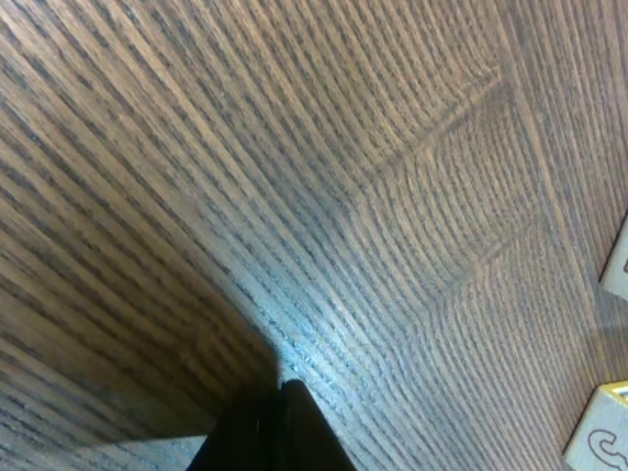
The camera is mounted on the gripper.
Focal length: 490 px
Q: What depth does the camera see the surface at column 250, row 158 at, in m?
A: 0.077 m
Q: From where the camera sits, does the surface at column 468, row 291 lie nearer than the surface at column 38, row 383?
A: nope
Q: Give the depth of the surface at column 468, row 290 relative to the camera. [m]
A: 0.116 m
Q: does the surface at column 90, row 46 exceed 0.12 m in distance from the camera
A: nope
Q: Estimate the camera's range to the surface at column 491, row 333. [m]
A: 0.127 m
Q: What's the depth to the surface at column 510, row 365, in m?
A: 0.138 m
Q: What's the 3D distance the surface at column 90, row 46 to the surface at column 468, row 291, in m?
A: 0.093 m
Q: Estimate the real-world distance between the surface at column 250, row 158 and the surface at column 491, row 333. [m]
A: 0.082 m
